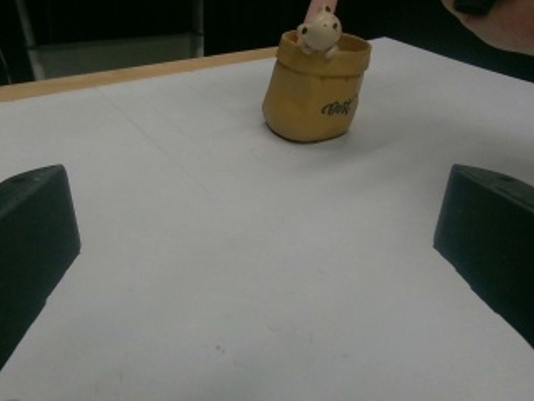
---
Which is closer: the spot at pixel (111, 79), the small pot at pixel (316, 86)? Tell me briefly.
That's the small pot at pixel (316, 86).
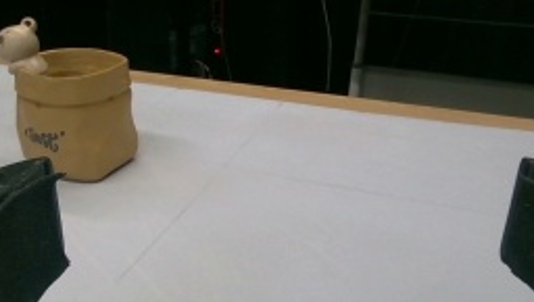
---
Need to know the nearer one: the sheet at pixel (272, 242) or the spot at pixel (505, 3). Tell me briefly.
It looks like the sheet at pixel (272, 242) is nearer.
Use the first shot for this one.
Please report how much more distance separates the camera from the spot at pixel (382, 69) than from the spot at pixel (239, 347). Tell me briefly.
That's about 369 mm.
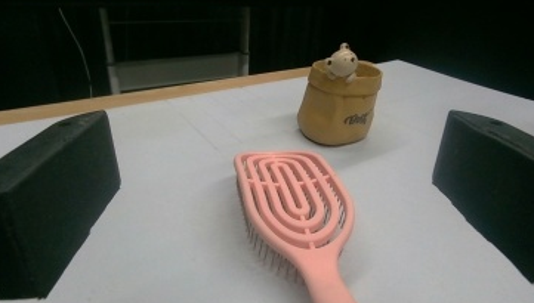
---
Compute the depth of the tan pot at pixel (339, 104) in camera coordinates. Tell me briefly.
Close to 326 mm.
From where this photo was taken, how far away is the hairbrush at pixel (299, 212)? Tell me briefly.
The camera is 209 mm from the hairbrush at pixel (299, 212).
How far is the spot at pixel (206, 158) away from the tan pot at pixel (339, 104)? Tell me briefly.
Just about 144 mm.
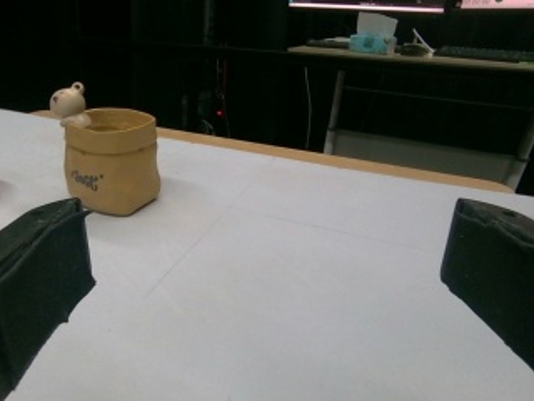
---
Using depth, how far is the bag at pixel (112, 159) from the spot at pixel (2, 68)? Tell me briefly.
That's roughly 1345 mm.
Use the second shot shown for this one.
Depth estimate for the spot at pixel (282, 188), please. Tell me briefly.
Depth: 312 mm.
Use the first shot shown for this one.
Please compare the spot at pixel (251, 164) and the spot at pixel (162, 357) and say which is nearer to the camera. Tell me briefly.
It's the spot at pixel (162, 357).
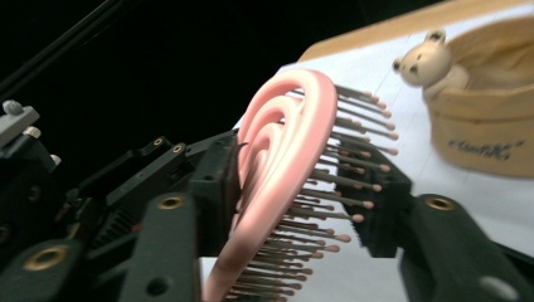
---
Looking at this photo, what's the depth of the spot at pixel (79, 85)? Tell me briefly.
850 mm or so.
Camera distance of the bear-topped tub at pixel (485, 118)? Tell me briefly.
Around 151 mm.
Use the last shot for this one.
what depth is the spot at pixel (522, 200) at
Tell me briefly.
It's about 167 mm away.
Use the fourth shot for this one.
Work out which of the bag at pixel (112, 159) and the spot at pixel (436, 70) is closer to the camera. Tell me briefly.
The bag at pixel (112, 159), I think.
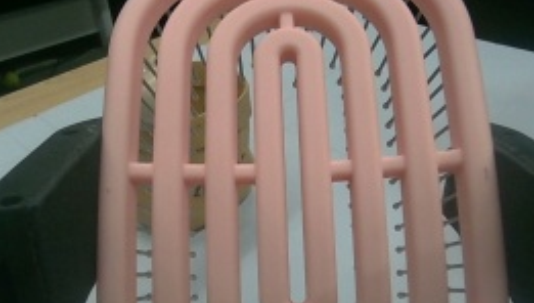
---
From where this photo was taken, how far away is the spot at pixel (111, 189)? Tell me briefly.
I'd say 77 mm.
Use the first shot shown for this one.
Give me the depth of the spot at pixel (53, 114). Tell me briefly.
It's 315 mm away.
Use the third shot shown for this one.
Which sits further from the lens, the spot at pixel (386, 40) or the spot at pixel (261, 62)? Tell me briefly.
I think the spot at pixel (261, 62).
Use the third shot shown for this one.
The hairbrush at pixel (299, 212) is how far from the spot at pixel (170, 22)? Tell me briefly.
It comes to 1803 mm.
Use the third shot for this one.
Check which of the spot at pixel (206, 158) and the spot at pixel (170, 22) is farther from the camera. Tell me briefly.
The spot at pixel (170, 22) is farther.
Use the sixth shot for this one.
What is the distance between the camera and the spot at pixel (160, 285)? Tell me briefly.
That's 74 mm.
